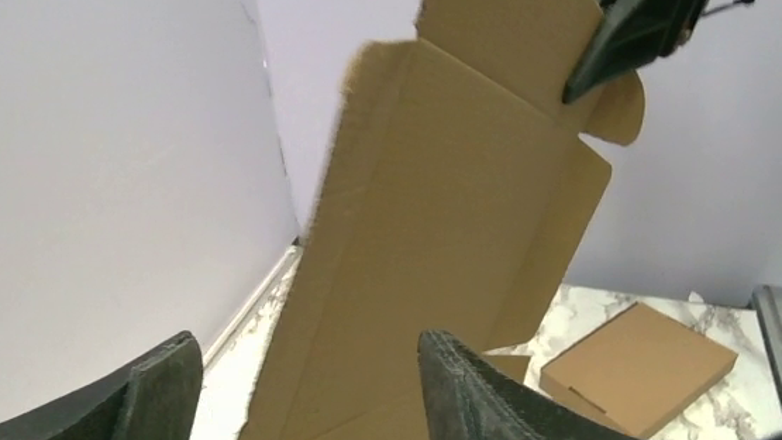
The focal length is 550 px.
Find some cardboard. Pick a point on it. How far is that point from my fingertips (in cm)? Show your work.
Where the fingertips would meet: pixel (309, 342), depth ≈ 14.9 cm
Cardboard: pixel (643, 365), depth ≈ 67.1 cm
Ahead = object depth - fingertip depth = 67.1 - 14.9 = 52.2 cm
Right of the fingertips ≈ 38.3 cm
Down from the fingertips ≈ 9.4 cm
Distance = √(ahead² + right² + down²) = √(52.2² + 38.3² + 9.4²) = 65.4 cm
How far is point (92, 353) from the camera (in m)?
0.640
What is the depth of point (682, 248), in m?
0.802
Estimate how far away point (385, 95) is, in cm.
18.6
